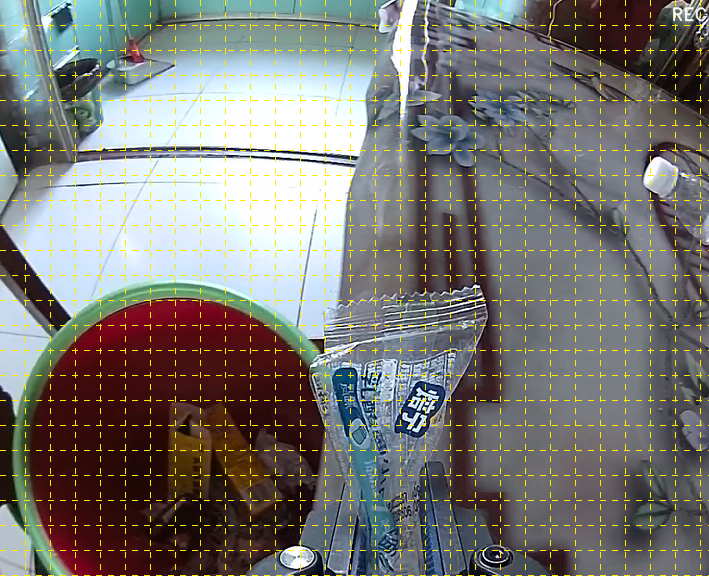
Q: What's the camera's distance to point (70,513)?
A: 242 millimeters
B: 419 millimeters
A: A
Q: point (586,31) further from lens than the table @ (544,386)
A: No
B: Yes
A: B
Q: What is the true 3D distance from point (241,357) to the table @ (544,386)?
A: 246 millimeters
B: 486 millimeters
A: A
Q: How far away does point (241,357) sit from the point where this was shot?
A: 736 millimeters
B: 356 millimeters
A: B
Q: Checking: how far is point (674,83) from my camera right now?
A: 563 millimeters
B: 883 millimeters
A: B
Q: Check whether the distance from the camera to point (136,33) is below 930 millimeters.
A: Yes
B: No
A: B
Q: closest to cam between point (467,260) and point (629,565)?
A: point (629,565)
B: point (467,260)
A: A
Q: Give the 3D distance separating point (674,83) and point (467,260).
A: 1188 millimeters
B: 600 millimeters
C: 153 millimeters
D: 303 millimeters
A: A
